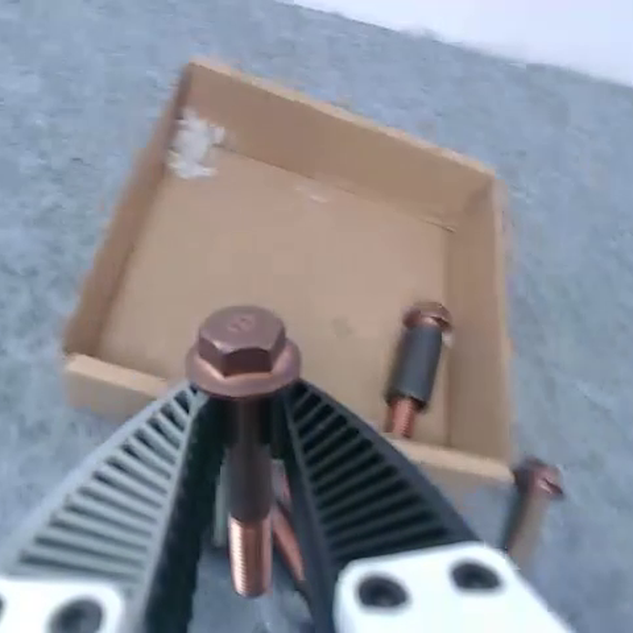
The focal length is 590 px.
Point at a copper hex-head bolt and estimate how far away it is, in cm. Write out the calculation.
Position in the image: (538, 488)
Endpoints: (524, 568), (542, 462)
Size in the image = √((542 - 524)² + (568 - 462)²) = 108 px
Actual size ≈ 4.3 cm
Distance = focal length × actual size / size in the image = 590 × 4.3 / 108 = 23.5 cm
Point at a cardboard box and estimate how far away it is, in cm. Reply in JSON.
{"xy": [330, 220], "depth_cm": 29.0}
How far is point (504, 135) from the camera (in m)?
0.38
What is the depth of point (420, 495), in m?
0.09
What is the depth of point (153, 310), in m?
0.24
